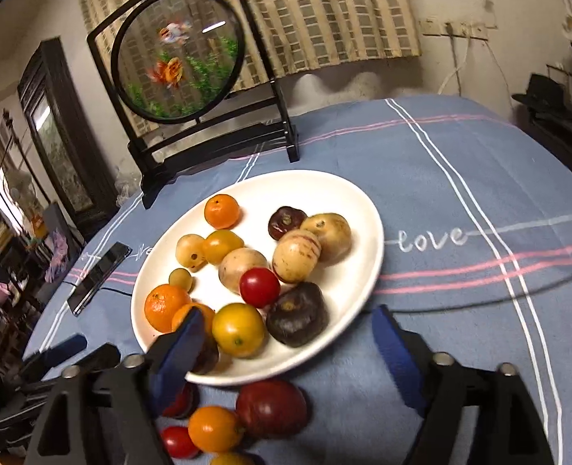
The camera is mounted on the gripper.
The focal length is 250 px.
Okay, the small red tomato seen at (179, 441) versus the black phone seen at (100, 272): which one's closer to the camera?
small red tomato
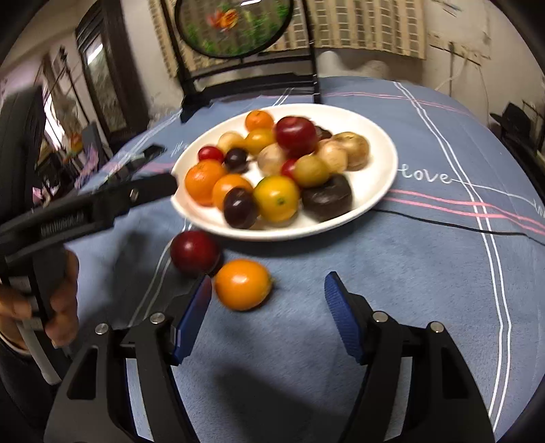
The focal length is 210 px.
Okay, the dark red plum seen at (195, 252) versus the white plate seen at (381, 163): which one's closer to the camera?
dark red plum
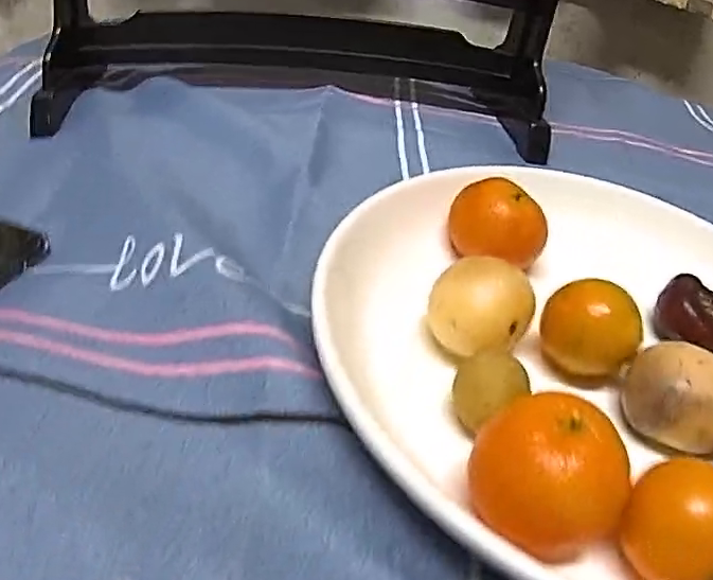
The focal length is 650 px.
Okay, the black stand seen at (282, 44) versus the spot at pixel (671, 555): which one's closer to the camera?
spot at pixel (671, 555)
